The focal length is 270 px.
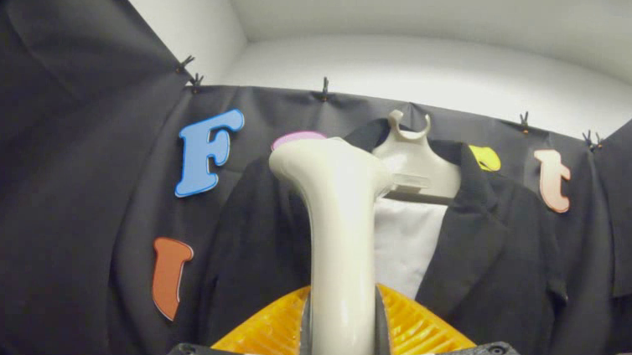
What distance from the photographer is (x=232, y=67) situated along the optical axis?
1891mm

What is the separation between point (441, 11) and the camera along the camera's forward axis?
4.418 ft

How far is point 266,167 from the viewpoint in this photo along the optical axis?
32.0 cm

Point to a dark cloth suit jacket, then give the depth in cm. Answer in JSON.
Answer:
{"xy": [508, 257], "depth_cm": 21.2}

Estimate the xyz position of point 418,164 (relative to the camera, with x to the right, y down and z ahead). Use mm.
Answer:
(123, -18, 308)

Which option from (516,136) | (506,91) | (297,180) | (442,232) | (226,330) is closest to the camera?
(297,180)

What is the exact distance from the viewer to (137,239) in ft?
2.195

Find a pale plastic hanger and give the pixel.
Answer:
[414,165]

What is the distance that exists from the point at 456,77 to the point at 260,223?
154.6 cm

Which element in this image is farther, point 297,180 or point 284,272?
point 284,272

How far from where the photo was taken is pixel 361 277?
115 mm

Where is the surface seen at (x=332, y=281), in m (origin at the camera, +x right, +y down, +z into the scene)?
(0.006, 0.054, 0.113)

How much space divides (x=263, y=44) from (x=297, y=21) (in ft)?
1.266

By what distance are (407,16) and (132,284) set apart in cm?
221.9

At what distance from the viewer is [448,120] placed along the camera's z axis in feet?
3.034

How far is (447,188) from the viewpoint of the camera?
0.281m

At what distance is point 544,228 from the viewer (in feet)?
0.750

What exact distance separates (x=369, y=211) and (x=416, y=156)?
20.5 cm

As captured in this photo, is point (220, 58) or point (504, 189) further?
point (220, 58)
